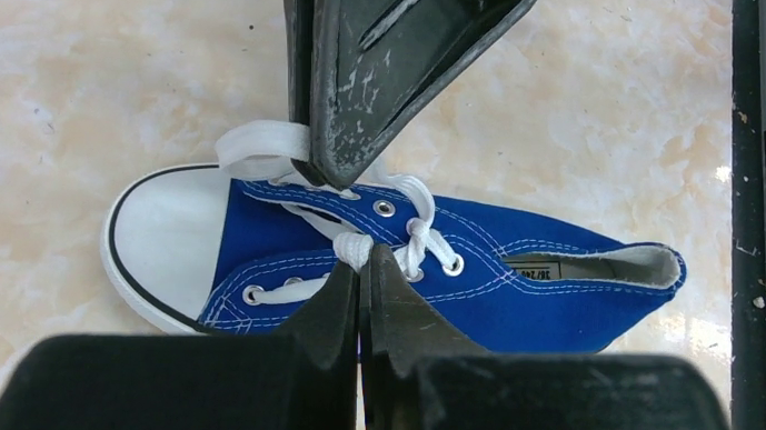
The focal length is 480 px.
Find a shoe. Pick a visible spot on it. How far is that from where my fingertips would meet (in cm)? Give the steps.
Where the fingertips would meet: pixel (368, 257), depth ≈ 14.9 cm
Shoe: pixel (224, 245), depth ≈ 20.7 cm
Forward = object depth - fingertip depth = 20.7 - 14.9 = 5.8 cm
Right of the fingertips ≈ -6.2 cm
Down from the fingertips ≈ 0.2 cm
Total distance = √(forward² + right² + down²) = √(5.8² + (-6.2)² + 0.2²) = 8.5 cm
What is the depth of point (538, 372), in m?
0.032
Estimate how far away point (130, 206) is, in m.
0.208
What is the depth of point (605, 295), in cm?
21.2
